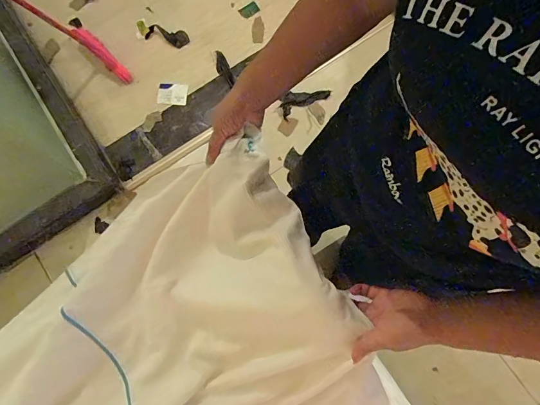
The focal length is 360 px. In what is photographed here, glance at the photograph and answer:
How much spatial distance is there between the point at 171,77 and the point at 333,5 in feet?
3.753

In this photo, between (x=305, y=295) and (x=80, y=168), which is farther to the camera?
(x=80, y=168)

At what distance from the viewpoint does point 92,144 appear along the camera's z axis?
1.347m

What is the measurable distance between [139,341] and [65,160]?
859 millimetres

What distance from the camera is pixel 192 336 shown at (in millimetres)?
651

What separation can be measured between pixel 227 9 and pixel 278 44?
1.151 m

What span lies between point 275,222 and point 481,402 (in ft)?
3.566

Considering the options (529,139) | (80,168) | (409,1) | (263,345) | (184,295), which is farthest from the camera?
(80,168)

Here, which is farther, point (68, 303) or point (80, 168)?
point (80, 168)

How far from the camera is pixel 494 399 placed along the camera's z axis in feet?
3.808

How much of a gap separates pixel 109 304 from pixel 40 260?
0.861 m

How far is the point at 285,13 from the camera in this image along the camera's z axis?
148.8 cm

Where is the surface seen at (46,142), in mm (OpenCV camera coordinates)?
(-791, -213, 1275)

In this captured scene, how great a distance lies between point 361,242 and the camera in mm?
531

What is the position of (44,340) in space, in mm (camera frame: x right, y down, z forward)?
(-448, 274, 716)

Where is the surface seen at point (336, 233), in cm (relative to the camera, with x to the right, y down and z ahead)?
(10.1, 4.7, 54.5)

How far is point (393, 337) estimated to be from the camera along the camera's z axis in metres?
0.456

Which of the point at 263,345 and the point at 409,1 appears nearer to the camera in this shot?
the point at 409,1

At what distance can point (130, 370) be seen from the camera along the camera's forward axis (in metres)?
0.691

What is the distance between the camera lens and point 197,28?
147.0 cm

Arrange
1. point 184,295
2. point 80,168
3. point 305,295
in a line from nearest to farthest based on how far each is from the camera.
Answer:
1. point 305,295
2. point 184,295
3. point 80,168

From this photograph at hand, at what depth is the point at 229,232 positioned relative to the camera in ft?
1.937

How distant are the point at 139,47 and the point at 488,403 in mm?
1806
